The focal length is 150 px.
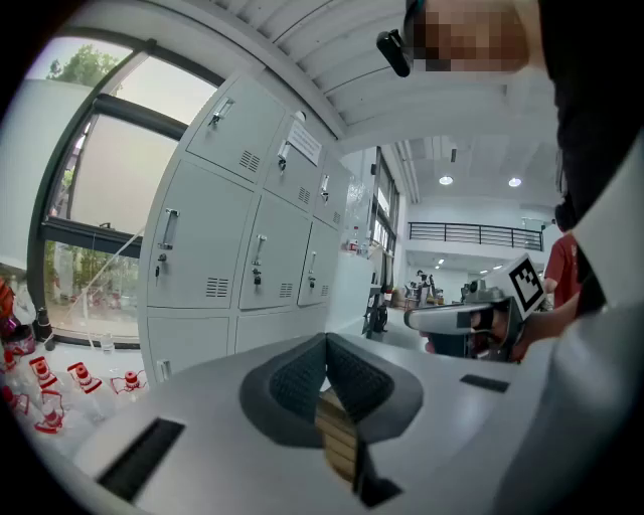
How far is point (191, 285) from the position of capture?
1.178ft

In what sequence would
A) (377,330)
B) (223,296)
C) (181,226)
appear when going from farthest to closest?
(377,330), (223,296), (181,226)

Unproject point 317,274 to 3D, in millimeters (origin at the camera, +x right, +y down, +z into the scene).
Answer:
(-28, 95, 799)

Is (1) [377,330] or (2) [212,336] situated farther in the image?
(1) [377,330]

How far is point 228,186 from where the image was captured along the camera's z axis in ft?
1.377

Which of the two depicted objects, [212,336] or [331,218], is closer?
[212,336]

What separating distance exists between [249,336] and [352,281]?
721mm

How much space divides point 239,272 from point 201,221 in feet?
0.666

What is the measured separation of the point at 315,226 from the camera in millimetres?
759

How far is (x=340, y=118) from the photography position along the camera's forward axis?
4.677 feet

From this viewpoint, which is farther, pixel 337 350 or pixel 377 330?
pixel 377 330

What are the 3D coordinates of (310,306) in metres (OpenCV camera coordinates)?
(-0.065, 0.265, 0.780)

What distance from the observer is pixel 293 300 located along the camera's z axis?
0.683 meters

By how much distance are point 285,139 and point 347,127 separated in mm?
1542

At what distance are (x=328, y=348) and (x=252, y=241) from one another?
1.617ft

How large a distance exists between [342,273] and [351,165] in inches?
66.46

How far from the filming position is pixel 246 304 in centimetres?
50.0

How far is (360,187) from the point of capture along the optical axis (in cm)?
120.3

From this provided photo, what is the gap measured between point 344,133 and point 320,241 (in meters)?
1.586

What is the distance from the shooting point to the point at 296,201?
648 mm

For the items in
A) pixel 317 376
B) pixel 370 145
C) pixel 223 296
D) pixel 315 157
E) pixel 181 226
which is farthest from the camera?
pixel 370 145

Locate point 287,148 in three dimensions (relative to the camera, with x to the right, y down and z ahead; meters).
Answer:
(-0.154, -0.472, 0.574)

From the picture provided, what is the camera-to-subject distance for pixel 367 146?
5.072 feet
